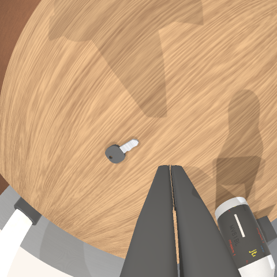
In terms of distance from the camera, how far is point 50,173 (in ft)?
0.571

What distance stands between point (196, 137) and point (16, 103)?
22.7cm

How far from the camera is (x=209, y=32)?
79 mm

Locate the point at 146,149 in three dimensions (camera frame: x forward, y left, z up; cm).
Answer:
(13.3, -0.7, -1.0)

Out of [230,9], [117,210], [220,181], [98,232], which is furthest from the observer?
[98,232]

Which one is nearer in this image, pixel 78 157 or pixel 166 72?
pixel 166 72

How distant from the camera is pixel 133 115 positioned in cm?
12.0

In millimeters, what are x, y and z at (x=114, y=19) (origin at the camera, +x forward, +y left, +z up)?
(86, 24, 99)

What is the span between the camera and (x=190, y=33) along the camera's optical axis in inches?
3.26

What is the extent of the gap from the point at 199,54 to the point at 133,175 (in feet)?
0.448

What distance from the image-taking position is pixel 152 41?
0.298 ft

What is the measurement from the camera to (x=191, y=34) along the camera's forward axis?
83 mm

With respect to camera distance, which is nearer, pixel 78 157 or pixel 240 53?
pixel 240 53

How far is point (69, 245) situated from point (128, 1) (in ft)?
2.123

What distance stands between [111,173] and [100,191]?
0.129 feet

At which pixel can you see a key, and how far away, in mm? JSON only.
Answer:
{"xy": [119, 151], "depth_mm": 134}

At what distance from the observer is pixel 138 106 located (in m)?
0.116

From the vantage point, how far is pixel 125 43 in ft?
0.311

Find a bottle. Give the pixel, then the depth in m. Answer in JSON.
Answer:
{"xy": [244, 239], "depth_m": 0.092}
